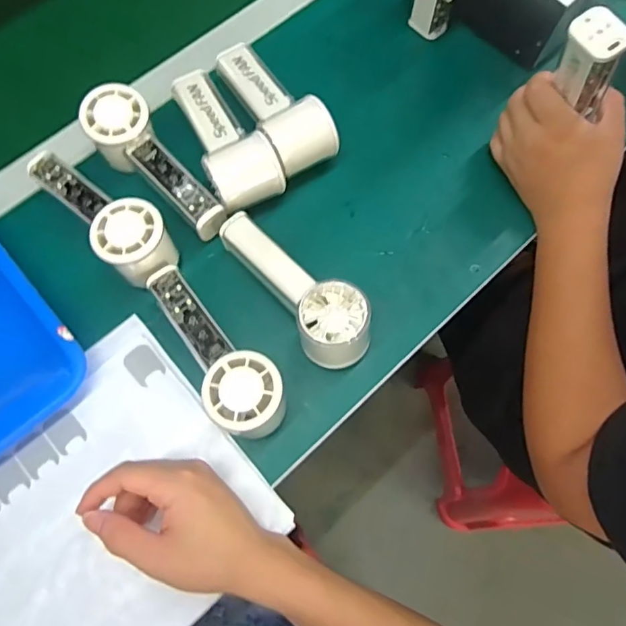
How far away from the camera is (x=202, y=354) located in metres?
0.388

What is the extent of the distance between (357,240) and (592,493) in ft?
0.890

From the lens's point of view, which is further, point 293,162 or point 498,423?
point 498,423

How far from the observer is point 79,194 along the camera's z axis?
43.7 cm

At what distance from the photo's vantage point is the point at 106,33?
0.552 metres

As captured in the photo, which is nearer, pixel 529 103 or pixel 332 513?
pixel 529 103

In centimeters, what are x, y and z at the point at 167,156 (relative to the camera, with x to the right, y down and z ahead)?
(-12.8, -13.8, 44.4)

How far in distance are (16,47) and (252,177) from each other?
0.305m

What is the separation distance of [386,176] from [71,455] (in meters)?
0.367

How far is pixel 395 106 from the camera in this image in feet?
1.660

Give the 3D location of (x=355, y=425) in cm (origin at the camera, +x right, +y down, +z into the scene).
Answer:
(9.3, 24.3, 109.3)

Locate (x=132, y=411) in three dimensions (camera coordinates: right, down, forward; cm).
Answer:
(-14.7, 8.0, 41.3)

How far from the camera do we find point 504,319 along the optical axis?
0.598m

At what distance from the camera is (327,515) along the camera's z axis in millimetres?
1049

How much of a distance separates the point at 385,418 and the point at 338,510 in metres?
0.216

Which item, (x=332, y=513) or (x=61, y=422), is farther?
(x=332, y=513)

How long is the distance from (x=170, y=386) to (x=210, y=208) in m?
0.156

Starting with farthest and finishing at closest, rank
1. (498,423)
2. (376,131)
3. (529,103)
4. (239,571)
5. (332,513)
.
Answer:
(332,513), (498,423), (376,131), (529,103), (239,571)

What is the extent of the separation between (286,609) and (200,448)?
0.133m

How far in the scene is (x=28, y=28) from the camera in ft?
1.712

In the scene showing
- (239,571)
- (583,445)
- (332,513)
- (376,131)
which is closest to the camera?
(239,571)

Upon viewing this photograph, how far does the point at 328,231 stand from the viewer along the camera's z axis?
0.465 meters

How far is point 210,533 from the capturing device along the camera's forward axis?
32.8 cm
